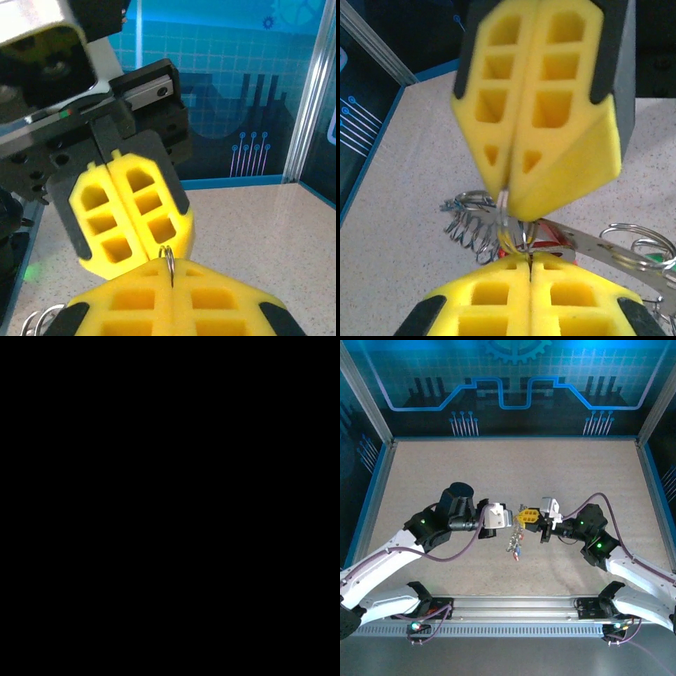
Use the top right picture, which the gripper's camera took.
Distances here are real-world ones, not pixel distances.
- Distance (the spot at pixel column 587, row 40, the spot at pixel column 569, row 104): 17 mm
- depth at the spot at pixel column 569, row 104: 71 mm
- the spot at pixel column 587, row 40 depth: 68 mm
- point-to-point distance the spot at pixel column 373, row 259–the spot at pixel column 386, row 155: 255 mm
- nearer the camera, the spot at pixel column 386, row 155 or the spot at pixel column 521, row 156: The spot at pixel column 521, row 156
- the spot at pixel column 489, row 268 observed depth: 78 mm
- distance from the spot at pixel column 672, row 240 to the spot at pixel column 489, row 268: 296 mm
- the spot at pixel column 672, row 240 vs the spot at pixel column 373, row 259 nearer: The spot at pixel column 672, row 240
